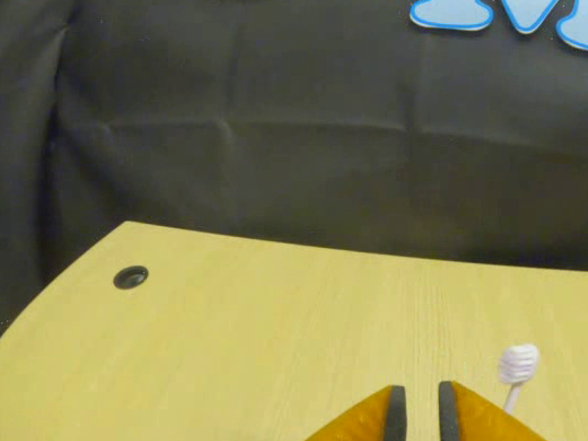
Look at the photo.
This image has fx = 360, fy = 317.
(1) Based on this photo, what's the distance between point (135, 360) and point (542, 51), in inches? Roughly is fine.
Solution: 30in.
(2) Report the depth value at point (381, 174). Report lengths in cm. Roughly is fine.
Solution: 58cm.
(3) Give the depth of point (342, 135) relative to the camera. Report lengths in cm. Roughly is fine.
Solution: 58cm.
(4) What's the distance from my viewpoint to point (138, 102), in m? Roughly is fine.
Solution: 0.68m.
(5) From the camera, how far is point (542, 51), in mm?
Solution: 394mm.
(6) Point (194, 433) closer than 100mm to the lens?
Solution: Nope.
